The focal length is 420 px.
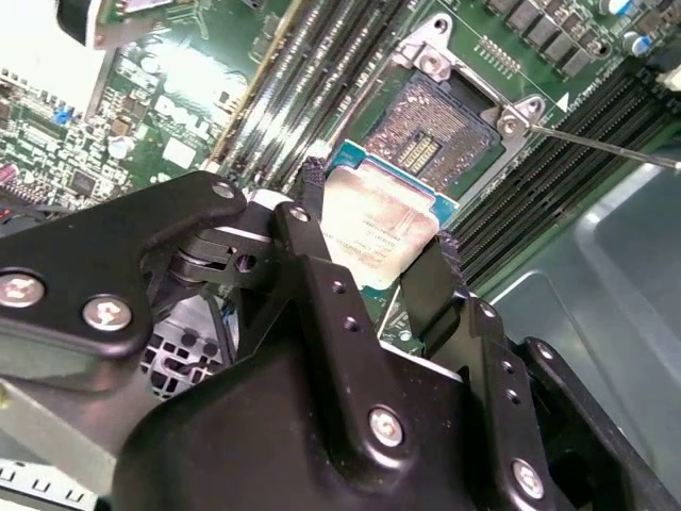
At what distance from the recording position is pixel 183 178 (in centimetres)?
10.0

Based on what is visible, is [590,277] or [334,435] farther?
[590,277]

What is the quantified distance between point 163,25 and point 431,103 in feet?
0.389

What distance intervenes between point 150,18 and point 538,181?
180mm

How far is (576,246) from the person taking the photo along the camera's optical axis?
21.4 cm

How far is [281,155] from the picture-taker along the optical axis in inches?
8.00

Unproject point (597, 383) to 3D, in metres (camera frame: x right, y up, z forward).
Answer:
(0.105, -0.053, 0.169)

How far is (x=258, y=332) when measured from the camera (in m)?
0.097

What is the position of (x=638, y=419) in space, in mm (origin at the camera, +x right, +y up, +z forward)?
(108, -60, 150)

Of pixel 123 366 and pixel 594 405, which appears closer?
pixel 123 366

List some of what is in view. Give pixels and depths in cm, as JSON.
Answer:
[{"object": "cpu", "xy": [372, 234], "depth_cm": 14.8}, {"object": "thin metal rod", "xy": [597, 144], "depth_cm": 15.2}]

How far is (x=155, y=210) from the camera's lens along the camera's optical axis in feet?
0.281

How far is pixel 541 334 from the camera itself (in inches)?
8.09

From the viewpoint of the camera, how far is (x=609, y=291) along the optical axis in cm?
18.6

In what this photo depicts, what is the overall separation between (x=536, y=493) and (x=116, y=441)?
0.206ft

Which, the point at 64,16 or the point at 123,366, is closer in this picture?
the point at 123,366

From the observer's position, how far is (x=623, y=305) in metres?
0.177

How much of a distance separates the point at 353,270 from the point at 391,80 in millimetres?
87
